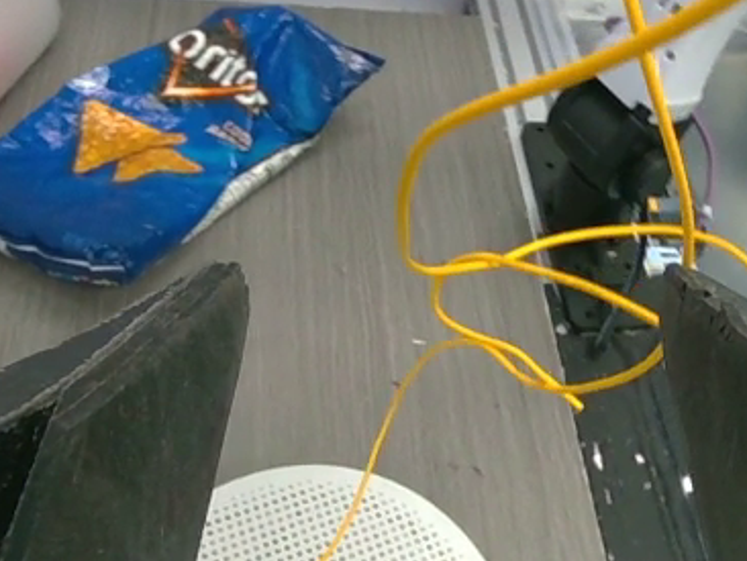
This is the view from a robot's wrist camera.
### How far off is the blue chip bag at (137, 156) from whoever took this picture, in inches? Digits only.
22.1

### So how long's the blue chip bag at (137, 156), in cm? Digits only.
26.6

